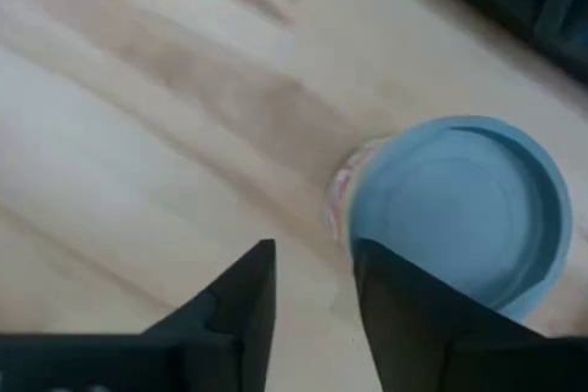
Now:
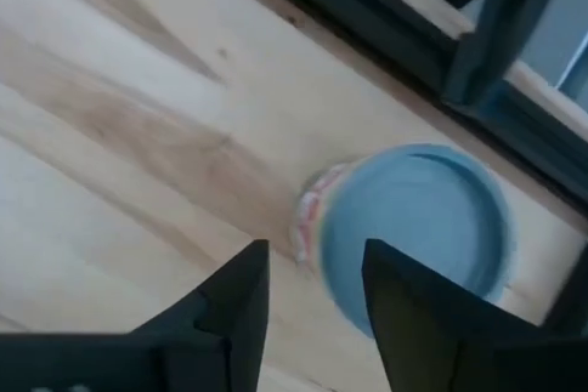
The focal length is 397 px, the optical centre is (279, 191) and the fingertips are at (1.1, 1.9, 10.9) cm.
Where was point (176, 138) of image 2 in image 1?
[243, 86]
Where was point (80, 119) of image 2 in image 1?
[151, 67]
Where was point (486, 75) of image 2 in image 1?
out of view
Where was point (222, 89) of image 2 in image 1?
[289, 31]
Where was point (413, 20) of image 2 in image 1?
out of view
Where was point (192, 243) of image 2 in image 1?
[257, 190]
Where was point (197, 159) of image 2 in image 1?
[264, 106]
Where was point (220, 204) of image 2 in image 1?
[285, 151]
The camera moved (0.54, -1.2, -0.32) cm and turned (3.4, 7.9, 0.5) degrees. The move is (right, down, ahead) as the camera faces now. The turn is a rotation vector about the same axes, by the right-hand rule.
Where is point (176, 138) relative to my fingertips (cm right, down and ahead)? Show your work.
Same point in image 1: (243, 86)
Lens distortion: small
With the camera's turn undone = (243, 86) rotated by (-3.4, -7.9, -0.5) degrees = (187, 109)
Disparity in y = 109 - 138 = -29 px
Pixels from centre = 109 - 191 = -82 px
Depth = (focal length · move down - pixels from centre · move ahead) / disparity = (397 · (-1.2) - (-82) · (-0.32)) / (-29) = (-476.4 - 26.24) / (-29) = -502.64 / (-29) = 17.3 cm
Right of the camera = (x - centre x) · depth / focal length = (176 - 279) · 17.3 / 397 = -4.5 cm
Down from the camera = (y - centre y) · depth / focal length = (138 - 191) · 17.3 / 397 = -2.3 cm
From the fingertips = (right, down, depth) - fingertips = (-4.5, -2.3, 17.3) - (1.1, 1.9, 10.9) = (-5.6, -4.2, 6.4) cm
Between the fingers? no
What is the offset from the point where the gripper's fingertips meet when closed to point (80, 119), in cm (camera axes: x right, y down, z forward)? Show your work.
Same point in image 1: (151, 67)
Lens distortion: small
With the camera's turn undone = (151, 67) rotated by (-3.4, -7.9, -0.5) degrees = (89, 88)
Disparity in y = 88 - 119 = -31 px
Pixels from centre = 88 - 191 = -103 px
Depth = (focal length · move down - pixels from centre · move ahead) / disparity = (397 · (-1.2) - (-103) · (-0.32)) / (-31) = (-476.4 - 32.96) / (-31) = -509.36 / (-31) = 16.4 cm
Right of the camera = (x - centre x) · depth / focal length = (80 - 279) · 16.4 / 397 = -8.2 cm
Down from the camera = (y - centre y) · depth / focal length = (119 - 191) · 16.4 / 397 = -3.0 cm
From the fingertips = (right, down, depth) - fingertips = (-8.2, -3.0, 16.4) - (1.1, 1.9, 10.9) = (-9.3, -4.9, 5.5) cm
Between the fingers? no
